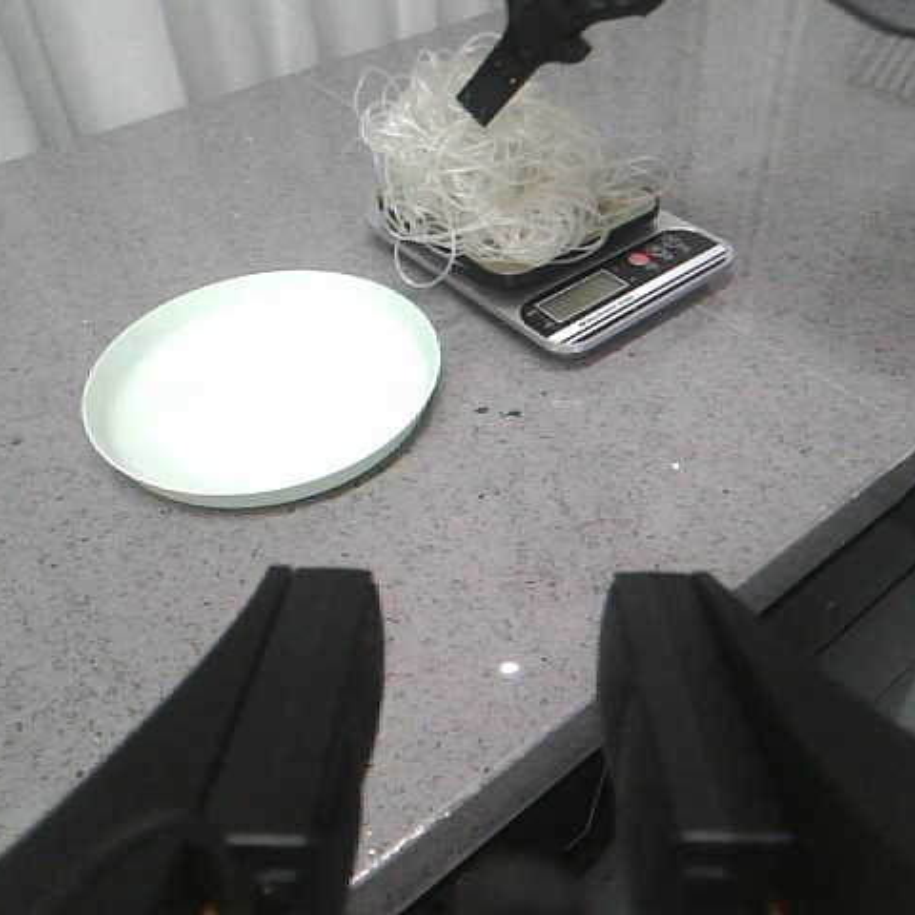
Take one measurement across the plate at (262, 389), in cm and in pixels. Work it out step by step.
Real span ≈ 17.9 cm
Opposite edges: (88, 433), (438, 346)
Apparent span = √((438 - 88)² + (433 - 346)²) = 361 px
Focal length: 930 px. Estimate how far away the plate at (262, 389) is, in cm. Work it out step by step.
Distance = focal length · real span / apparent span = 930 · 17.9 / 361 = 46.1 cm
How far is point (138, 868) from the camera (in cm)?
6.7
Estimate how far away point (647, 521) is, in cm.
42.8
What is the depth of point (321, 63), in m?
0.863
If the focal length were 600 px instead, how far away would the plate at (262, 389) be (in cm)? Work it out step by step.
Distance = focal length · real span / apparent span = 600 · 17.9 / 361 = 29.8 cm
